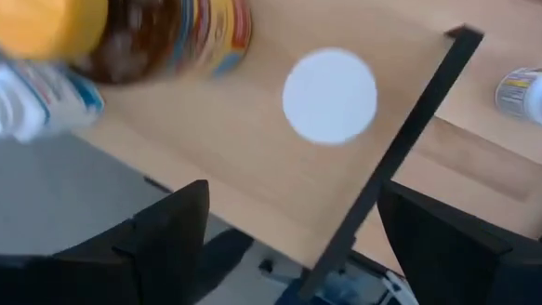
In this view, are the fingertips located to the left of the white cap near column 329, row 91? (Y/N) Y
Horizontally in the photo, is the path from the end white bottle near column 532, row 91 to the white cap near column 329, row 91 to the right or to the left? Left
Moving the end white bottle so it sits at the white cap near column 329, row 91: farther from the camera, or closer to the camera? Closer
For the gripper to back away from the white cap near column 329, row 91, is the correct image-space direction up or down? Down
